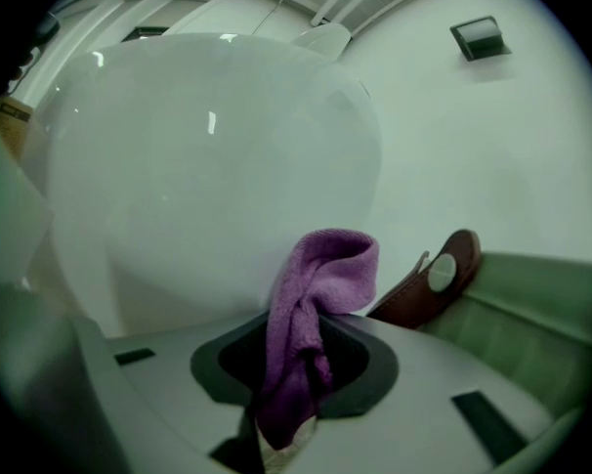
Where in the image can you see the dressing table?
No dressing table in this image.

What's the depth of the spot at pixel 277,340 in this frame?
7.5 centimetres.

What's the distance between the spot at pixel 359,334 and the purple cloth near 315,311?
2.9 centimetres.

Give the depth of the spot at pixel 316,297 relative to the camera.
8.7 centimetres.

